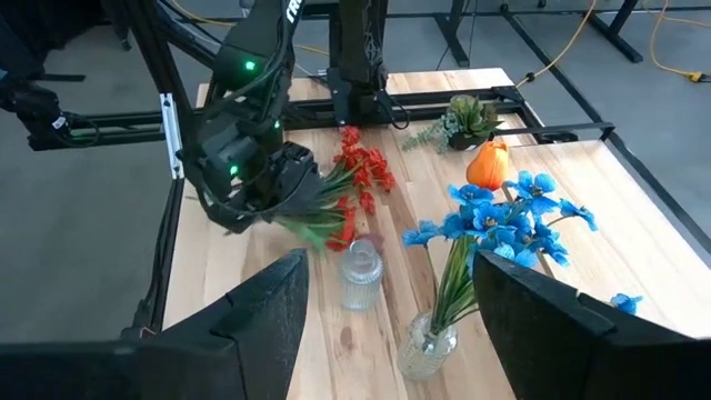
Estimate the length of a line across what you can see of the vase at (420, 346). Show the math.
Real span ≈ 5.3 cm
Opposite edges: (404, 338), (445, 360)
Span in the image = sqrt((445 - 404)^2 + (360 - 338)^2) = 47 px
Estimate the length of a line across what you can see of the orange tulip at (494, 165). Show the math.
Real span ≈ 2.9 cm
Opposite edges: (473, 159), (507, 169)
Span in the image = sqrt((507 - 473)^2 + (169 - 159)^2) = 35 px
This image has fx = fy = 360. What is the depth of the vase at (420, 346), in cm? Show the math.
Depth = focal length * real span / span in the image = 360 * 5.3 / 47 = 40.6 cm
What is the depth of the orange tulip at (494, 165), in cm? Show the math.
Depth = focal length * real span / span in the image = 360 * 2.9 / 35 = 29.8 cm
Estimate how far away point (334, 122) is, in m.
0.77
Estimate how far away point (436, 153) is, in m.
0.74
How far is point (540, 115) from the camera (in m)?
2.26
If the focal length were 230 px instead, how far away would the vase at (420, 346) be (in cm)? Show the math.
Depth = focal length * real span / span in the image = 230 * 5.3 / 47 = 25.9 cm
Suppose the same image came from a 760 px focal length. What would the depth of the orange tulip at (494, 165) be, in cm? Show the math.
Depth = focal length * real span / span in the image = 760 * 2.9 / 35 = 63.0 cm
